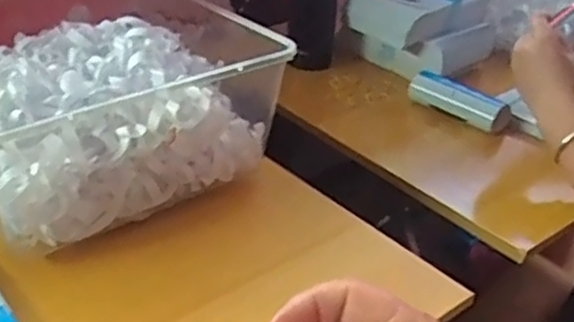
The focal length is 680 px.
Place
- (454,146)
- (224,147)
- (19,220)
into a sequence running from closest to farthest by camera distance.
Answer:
(19,220)
(224,147)
(454,146)

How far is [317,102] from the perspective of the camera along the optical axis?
0.964m

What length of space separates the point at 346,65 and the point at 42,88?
1.857 feet

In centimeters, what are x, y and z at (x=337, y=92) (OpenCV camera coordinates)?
(7.2, -9.9, 98.1)

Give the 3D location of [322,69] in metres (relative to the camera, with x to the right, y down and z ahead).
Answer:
(0.055, -0.142, 1.056)

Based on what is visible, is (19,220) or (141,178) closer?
(19,220)

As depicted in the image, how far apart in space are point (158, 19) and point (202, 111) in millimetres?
481

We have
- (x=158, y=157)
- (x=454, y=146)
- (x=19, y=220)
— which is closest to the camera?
(x=19, y=220)

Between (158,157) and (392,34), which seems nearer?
(158,157)

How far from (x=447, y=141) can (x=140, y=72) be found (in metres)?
0.482

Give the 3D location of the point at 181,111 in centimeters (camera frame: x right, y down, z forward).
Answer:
(-9.1, -4.3, 58.1)

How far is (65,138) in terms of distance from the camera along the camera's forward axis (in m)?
0.529

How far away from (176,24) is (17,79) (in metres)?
0.503

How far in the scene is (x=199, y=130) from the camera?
0.600 m

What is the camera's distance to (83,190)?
560mm

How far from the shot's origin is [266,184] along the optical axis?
2.193ft

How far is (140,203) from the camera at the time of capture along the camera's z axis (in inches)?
23.30

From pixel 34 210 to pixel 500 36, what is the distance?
2.614ft

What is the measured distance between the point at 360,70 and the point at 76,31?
0.486 m

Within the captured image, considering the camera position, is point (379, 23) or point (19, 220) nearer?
point (19, 220)

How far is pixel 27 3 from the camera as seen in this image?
705 mm

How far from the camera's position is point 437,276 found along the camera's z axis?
59.2 centimetres

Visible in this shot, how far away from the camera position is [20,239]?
1.748ft
